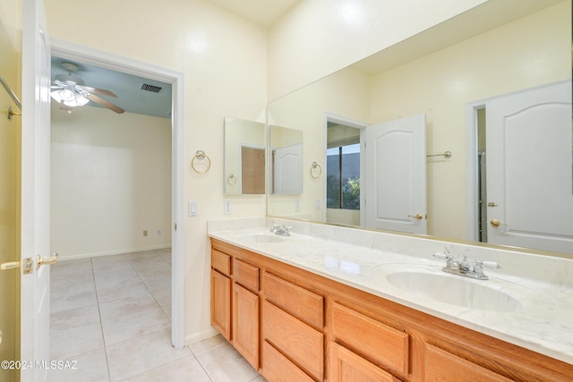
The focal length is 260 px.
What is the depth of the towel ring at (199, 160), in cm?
210.0
